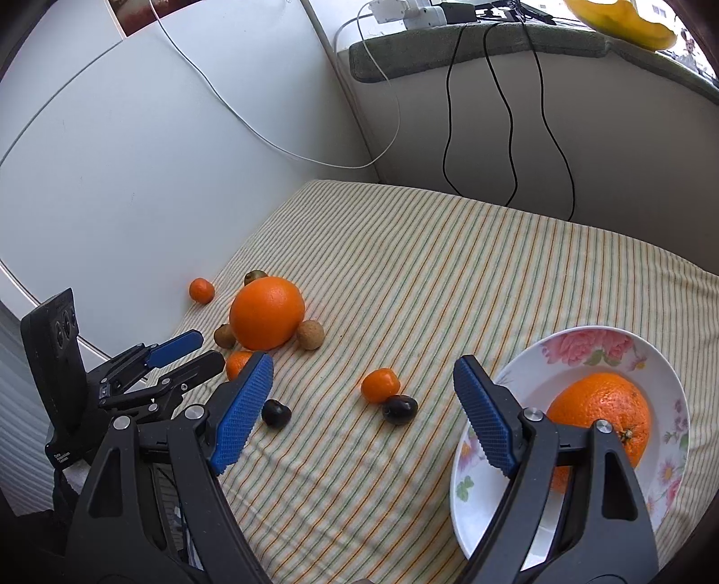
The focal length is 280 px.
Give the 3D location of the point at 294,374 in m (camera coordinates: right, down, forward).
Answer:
(-0.061, 0.083, 0.239)

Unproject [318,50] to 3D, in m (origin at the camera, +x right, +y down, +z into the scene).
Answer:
(-0.078, -0.434, 0.376)

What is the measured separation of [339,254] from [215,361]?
0.606 ft

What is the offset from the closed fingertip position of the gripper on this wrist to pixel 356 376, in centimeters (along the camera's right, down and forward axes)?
(-0.5, 4.0, 9.2)

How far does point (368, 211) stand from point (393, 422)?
25.7 cm

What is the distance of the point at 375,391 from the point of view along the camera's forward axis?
19.1 cm

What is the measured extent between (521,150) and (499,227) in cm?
18.9

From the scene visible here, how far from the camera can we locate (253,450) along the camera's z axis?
7.93 inches

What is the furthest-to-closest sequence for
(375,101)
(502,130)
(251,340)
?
(375,101) → (502,130) → (251,340)

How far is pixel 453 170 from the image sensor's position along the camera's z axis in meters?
0.441

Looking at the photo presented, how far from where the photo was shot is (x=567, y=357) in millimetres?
145

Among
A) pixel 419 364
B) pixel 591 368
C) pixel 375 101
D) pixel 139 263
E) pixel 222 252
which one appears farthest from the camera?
pixel 375 101

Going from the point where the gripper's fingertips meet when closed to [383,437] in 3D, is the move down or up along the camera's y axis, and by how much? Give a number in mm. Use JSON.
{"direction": "down", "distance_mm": 75}

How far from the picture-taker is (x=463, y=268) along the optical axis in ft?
0.810

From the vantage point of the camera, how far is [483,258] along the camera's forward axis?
245 mm

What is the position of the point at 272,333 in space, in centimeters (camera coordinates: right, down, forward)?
(-7.9, 4.4, 23.8)

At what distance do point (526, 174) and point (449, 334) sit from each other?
12.75 inches

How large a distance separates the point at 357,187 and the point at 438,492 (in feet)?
1.255

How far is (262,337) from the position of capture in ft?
0.778

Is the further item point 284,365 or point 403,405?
point 284,365

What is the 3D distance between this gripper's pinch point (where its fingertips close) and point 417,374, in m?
0.094

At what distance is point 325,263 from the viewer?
31.6cm

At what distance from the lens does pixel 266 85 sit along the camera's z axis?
343 millimetres

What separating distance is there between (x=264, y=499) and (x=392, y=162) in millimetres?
573

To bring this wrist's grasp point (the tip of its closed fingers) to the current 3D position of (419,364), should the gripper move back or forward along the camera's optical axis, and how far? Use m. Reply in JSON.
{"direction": "forward", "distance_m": 0.080}

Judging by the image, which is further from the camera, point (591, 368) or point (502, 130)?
point (502, 130)

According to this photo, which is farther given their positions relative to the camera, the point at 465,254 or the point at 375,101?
the point at 375,101
